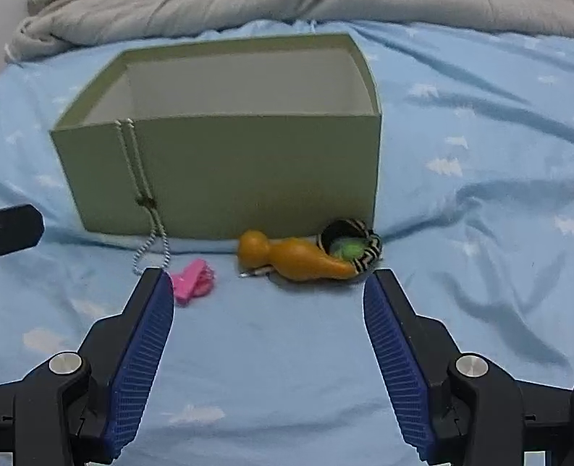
(1) Find the distance between point (553, 257) and the camera.
a: 507 millimetres
b: 303 millimetres
Solution: b
(2) From the camera's point of view, is point (290, 415) or point (238, 276) farther away?
a: point (238, 276)
b: point (290, 415)
Solution: a
(3) how about point (431, 116), is it farther than 300 millimetres from the camera
a: Yes
b: No
Solution: a
